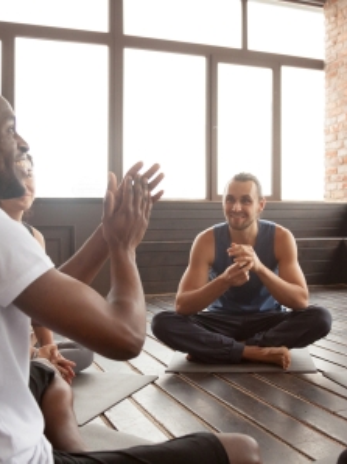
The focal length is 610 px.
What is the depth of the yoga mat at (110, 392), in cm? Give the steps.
Opposite edges: (78, 424), (156, 375)
Physical size ~ 36.9 cm
Apparent size = sqrt((156 - 78)**2 + (424 - 375)**2) = 92 px
Depth = focal length * physical size / apparent size = 610 * 36.9 / 92 = 244.7 cm
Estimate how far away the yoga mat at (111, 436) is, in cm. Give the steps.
Opposite edges: (83, 441), (151, 441)
Physical size ~ 20.6 cm
Apparent size = 151 - 83 = 68 px
Depth = focal length * physical size / apparent size = 610 * 20.6 / 68 = 184.8 cm
